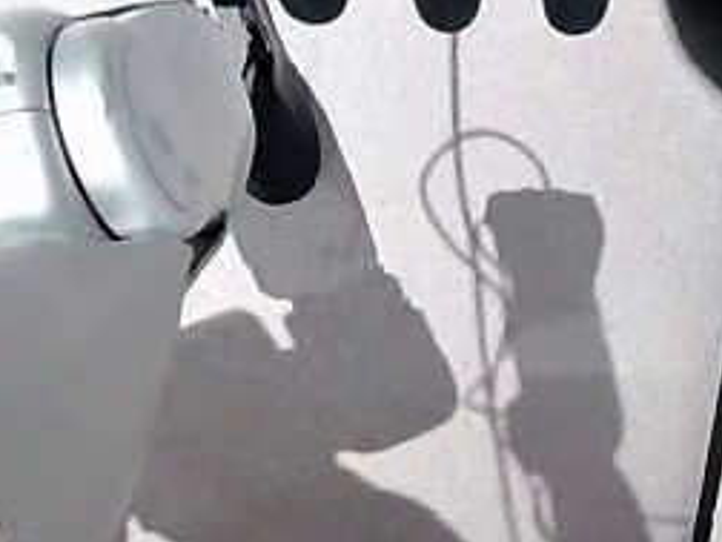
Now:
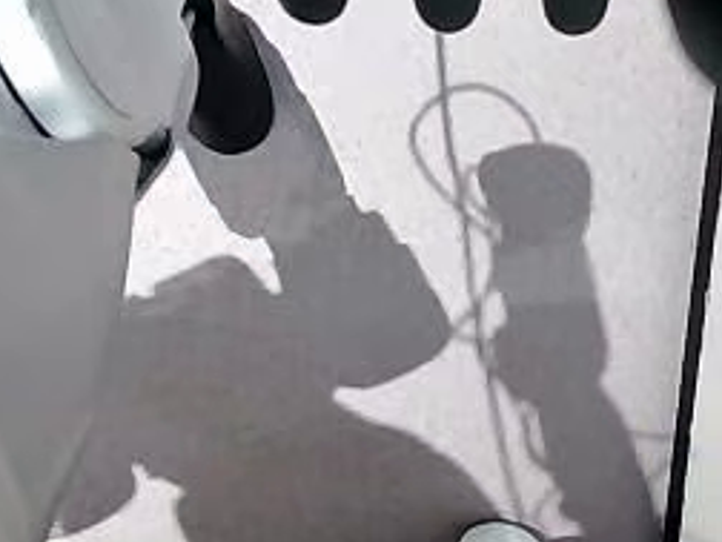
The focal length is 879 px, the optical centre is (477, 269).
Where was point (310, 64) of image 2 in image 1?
[356, 124]
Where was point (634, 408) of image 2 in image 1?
[651, 489]
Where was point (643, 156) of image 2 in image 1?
[678, 235]
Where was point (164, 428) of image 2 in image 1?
[178, 476]
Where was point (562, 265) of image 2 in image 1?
[591, 338]
